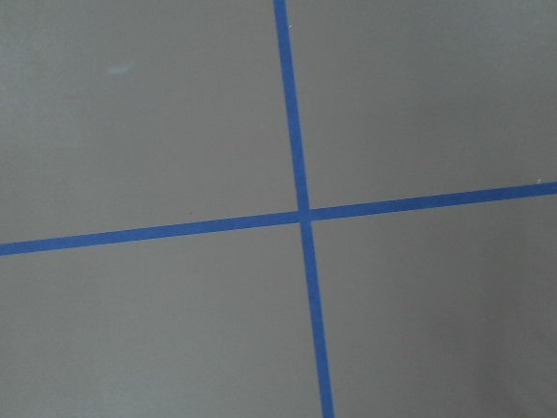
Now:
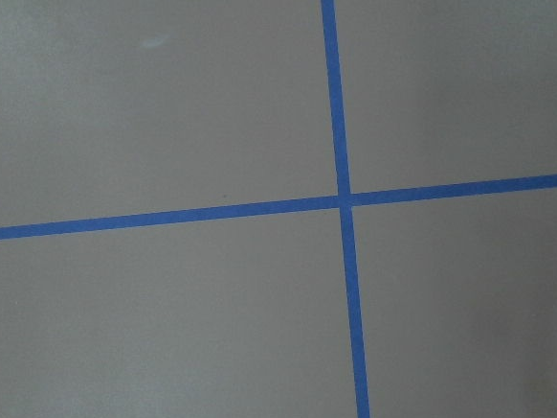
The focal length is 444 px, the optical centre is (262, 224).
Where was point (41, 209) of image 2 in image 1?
[12, 229]
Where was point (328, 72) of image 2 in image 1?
[286, 96]
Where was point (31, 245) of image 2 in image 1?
[2, 265]
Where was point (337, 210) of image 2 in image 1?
[297, 225]
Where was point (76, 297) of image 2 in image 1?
[47, 314]
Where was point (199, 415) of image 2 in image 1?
out of view
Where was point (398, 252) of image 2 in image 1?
[355, 263]
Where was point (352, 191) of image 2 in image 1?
[311, 206]
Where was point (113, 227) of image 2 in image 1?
[83, 246]
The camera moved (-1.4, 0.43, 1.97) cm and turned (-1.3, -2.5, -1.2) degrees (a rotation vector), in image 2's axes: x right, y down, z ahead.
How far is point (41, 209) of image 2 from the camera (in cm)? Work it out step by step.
In image 1: (12, 229)
Lens distortion: small
Corrected for the turn = (12, 229) rotated by (1.3, 2.5, 1.2) degrees = (37, 214)
Parallax in y = 214 - 209 = 5 px, too small to triangulate
Depth by eye ~ 38.2 cm
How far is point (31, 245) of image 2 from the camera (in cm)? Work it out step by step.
In image 1: (2, 265)
Lens distortion: small
Corrected for the turn = (2, 265) rotated by (1.3, 2.5, 1.2) degrees = (27, 249)
Parallax in x = 27 - 31 = -4 px, too small to triangulate
Depth by eye ~ 38.5 cm
